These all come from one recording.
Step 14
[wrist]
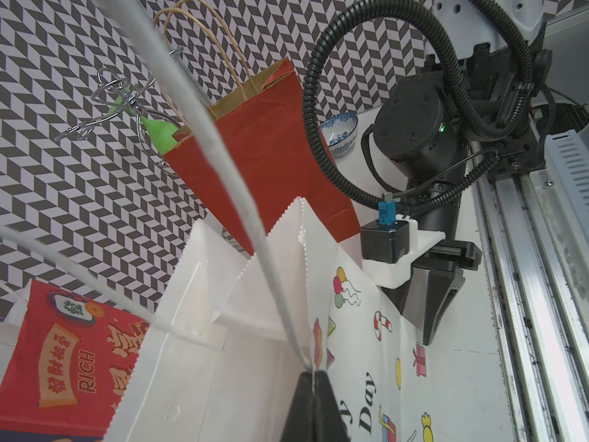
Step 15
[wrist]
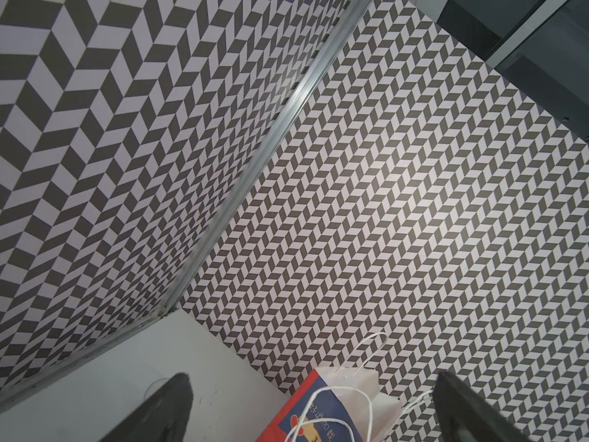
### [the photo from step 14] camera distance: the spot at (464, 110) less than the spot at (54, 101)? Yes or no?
Yes.

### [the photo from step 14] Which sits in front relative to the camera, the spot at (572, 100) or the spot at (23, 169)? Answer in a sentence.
Between the spot at (572, 100) and the spot at (23, 169), the one that comes first in depth is the spot at (572, 100).

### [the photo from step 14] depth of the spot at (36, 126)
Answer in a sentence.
Measured from the camera, the spot at (36, 126) is 48.6 cm away.

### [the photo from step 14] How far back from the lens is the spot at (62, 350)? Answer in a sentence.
In camera coordinates, the spot at (62, 350) has a depth of 24.8 cm.

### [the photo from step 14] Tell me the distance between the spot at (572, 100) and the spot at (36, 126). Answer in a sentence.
A string stretched from the spot at (572, 100) to the spot at (36, 126) would measure 92.2 cm.

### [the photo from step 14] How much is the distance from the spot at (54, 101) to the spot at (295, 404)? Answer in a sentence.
A string stretched from the spot at (54, 101) to the spot at (295, 404) would measure 70.1 cm.

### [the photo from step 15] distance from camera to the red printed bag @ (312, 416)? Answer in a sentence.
The depth at the red printed bag @ (312, 416) is 33.4 cm.

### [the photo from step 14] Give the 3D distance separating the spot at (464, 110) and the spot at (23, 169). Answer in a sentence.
From the spot at (464, 110) to the spot at (23, 169) it is 66.9 cm.

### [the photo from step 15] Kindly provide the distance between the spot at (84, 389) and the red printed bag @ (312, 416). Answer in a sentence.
Going straight from the spot at (84, 389) to the red printed bag @ (312, 416) covers 36.1 cm.

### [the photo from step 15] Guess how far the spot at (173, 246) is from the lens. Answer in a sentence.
Seen from the camera, the spot at (173, 246) lies at a depth of 54.6 cm.

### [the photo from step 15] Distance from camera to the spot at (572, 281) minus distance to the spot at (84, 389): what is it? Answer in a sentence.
The spot at (572, 281) sits deeper in the scene than the spot at (84, 389), by 16.4 cm.

